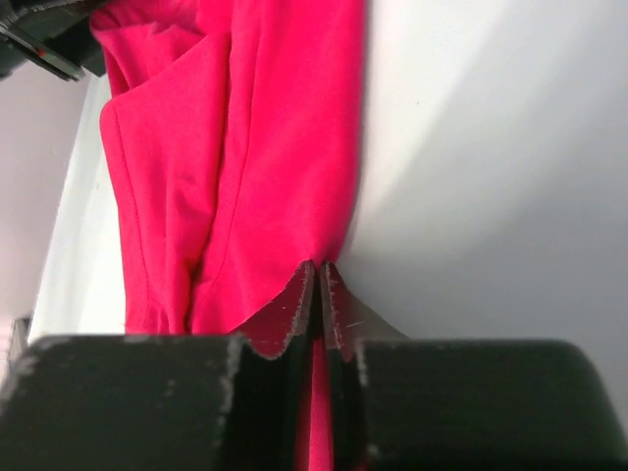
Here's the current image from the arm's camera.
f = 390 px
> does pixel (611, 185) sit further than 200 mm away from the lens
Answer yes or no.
no
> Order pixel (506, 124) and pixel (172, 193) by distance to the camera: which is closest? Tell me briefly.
Looks like pixel (506, 124).
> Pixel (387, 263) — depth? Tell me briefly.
About 155 mm.
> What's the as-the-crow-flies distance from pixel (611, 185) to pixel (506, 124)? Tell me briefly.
About 38 mm apart.
